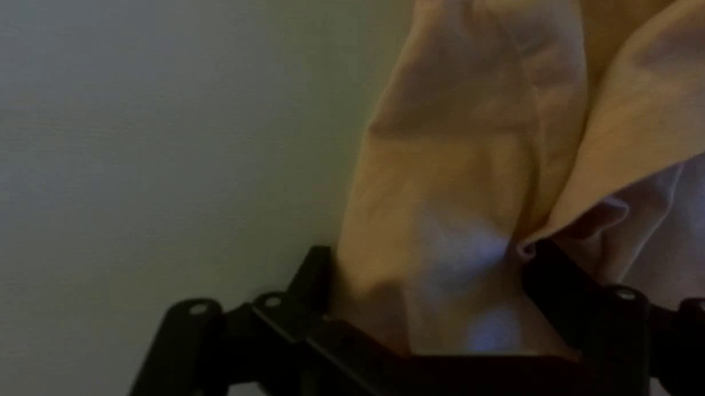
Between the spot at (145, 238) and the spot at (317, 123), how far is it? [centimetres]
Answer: 7.5 cm.
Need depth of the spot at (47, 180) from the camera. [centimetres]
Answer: 14.3 cm.
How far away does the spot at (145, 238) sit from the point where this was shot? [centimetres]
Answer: 15.1 cm.
